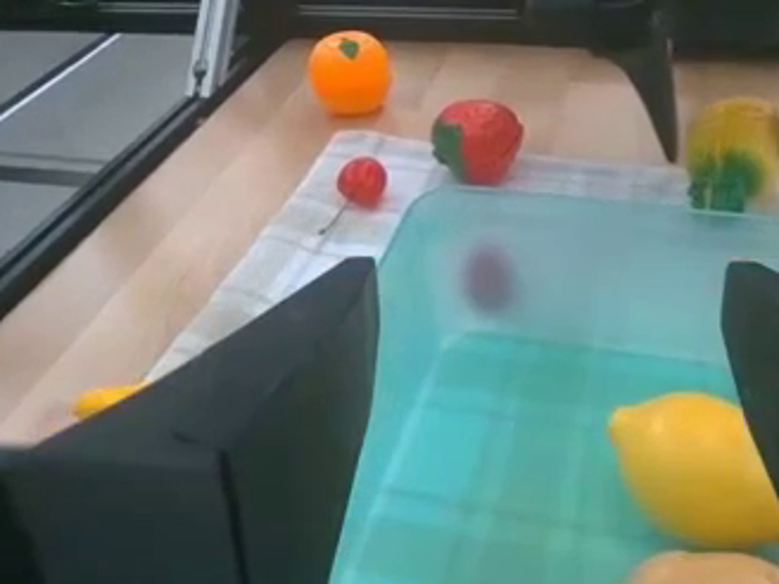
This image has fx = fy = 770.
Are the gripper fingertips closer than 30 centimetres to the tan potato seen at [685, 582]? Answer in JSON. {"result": true}
